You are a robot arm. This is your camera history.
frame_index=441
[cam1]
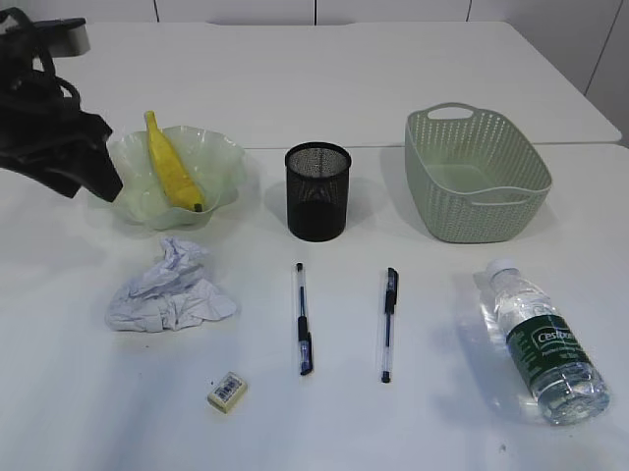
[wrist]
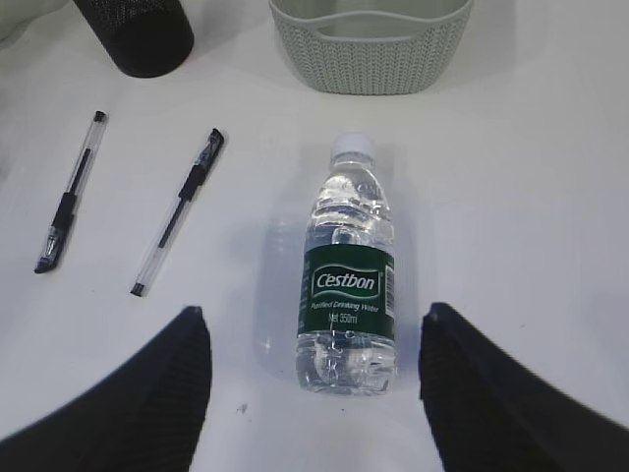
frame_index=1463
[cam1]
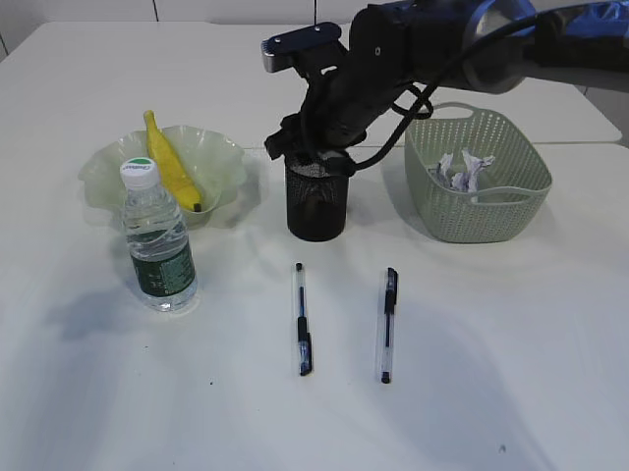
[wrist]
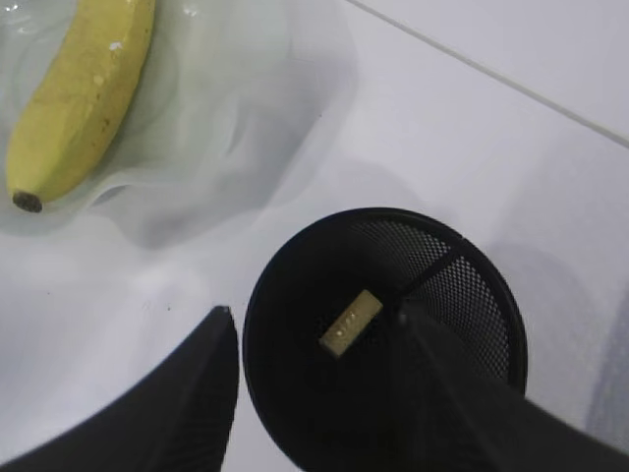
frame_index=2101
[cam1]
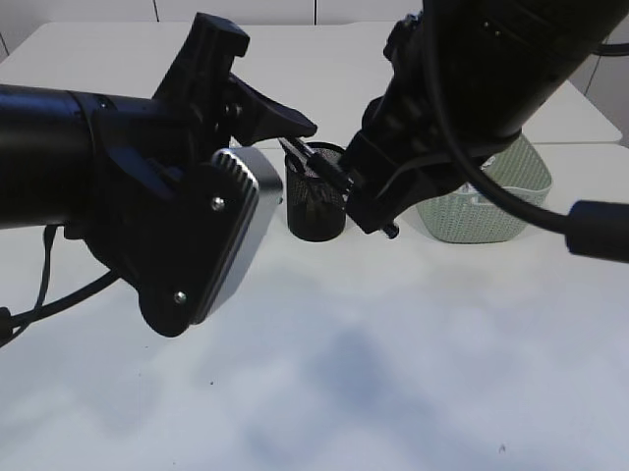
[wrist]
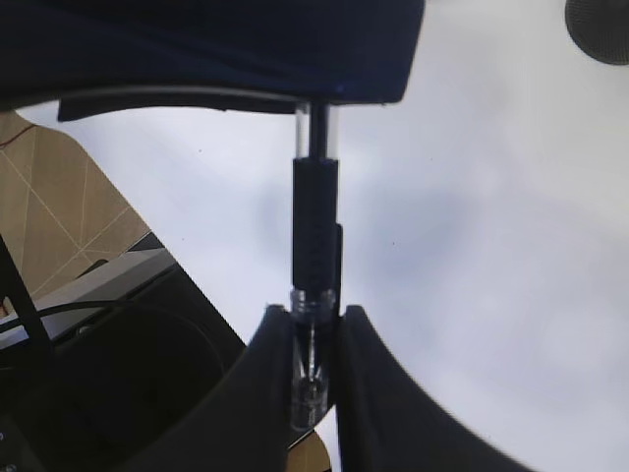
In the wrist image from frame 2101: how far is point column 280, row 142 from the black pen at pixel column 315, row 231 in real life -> ~29 cm
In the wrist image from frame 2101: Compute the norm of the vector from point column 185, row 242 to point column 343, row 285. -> ~13 cm
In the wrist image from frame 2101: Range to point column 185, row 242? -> ~39 cm
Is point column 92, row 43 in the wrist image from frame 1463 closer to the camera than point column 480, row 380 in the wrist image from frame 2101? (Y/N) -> Y
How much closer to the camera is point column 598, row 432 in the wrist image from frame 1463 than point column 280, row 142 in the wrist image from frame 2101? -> 16 cm
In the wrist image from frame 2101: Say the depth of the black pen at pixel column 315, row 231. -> ~10 cm
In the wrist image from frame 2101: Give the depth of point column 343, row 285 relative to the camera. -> ~38 cm
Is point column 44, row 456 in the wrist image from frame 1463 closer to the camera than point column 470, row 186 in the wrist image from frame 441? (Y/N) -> Y
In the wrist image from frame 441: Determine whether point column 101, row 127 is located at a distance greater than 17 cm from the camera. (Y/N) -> Y
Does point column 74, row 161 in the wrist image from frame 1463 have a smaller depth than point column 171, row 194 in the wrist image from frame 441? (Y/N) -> Y
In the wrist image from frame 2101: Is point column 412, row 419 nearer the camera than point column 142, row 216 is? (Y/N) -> Y
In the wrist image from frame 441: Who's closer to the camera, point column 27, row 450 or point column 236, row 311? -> point column 27, row 450
